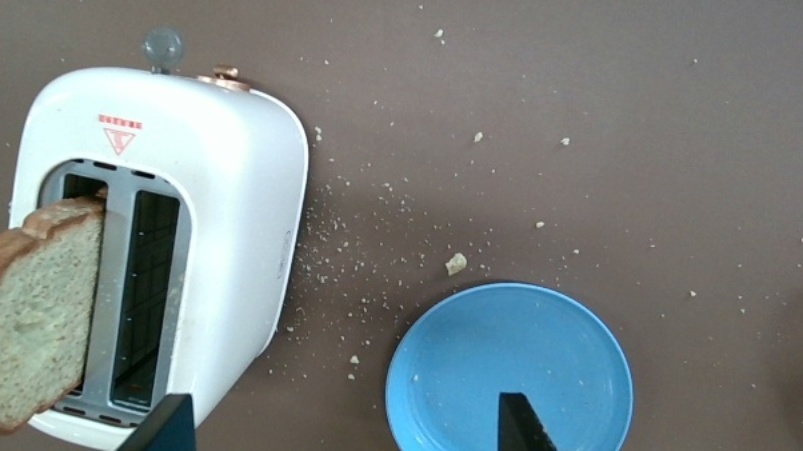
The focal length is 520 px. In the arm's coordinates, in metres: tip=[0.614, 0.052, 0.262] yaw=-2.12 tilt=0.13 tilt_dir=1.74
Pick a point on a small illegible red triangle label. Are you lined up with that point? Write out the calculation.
Small illegible red triangle label: pixel (118, 135)
Where the gripper would land: (399, 228)
Gap right in the picture: about -0.136 m
Gap up in the picture: about 0.084 m
Picture right, in the arm's axes = (cos(yaw), sin(yaw)) = (cos(-2.12), sin(-2.12)) = (-0.522, -0.853)
Picture up, in the arm's axes = (-sin(yaw), cos(yaw)) = (0.853, -0.522)
Move = gap right * picture right + gap up * picture up = -0.136 * (-0.522, -0.853) + 0.084 * (0.853, -0.522) = (0.143, 0.072) m
Goal = tip + move = (0.614, 0.052) + (0.143, 0.072) = (0.757, 0.124) m
Length of the move = sqrt(0.143^2 + 0.072^2) = 0.160 m
Lined up (within 0.02 m)? 0.160 >= 0.02, so no
